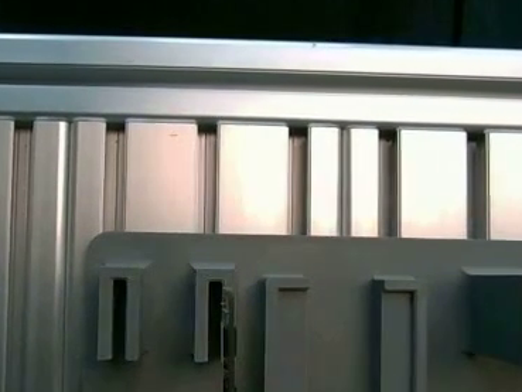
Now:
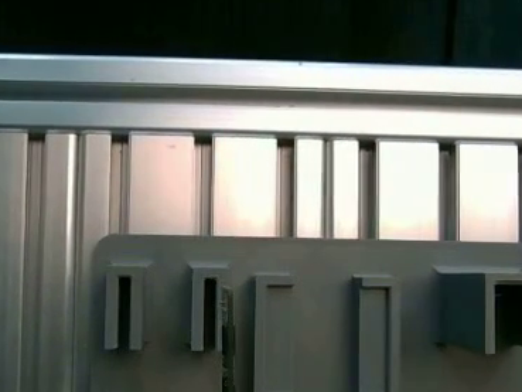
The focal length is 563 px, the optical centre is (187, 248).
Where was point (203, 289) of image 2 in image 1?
[207, 293]
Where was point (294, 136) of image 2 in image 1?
[308, 124]
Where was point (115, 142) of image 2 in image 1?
[110, 130]
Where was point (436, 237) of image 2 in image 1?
[464, 235]
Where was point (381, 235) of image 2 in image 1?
[403, 233]
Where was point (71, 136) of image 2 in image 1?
[62, 124]
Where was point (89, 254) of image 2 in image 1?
[82, 254]
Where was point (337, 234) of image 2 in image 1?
[355, 231]
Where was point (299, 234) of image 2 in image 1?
[313, 231]
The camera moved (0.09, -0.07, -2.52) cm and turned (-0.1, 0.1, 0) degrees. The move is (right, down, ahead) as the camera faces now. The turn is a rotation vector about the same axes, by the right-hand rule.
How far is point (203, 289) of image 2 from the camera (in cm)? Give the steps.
In image 1: (207, 293)
Lens distortion: small
Corrected for the turn = (207, 293) rotated by (0.1, -0.1, 0) degrees = (206, 292)
Parallax in x = 206 - 203 = 3 px, too small to triangulate
Depth ~ 24.1 cm
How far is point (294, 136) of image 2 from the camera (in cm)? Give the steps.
In image 1: (308, 124)
Lens distortion: small
Corrected for the turn = (308, 124) rotated by (0.1, -0.1, 0) degrees = (307, 123)
Parallax in x = 307 - 294 = 13 px
Pixels from centre = 307 - 187 = 120 px
Depth = (focal length * move right - pixels from centre * move ahead) / parallax = (563 * 0.09 - 120 * (-2.52)) / 13 = (50.67 - (-302.4)) / 13 = 353.07 / 13 = 27.2 cm
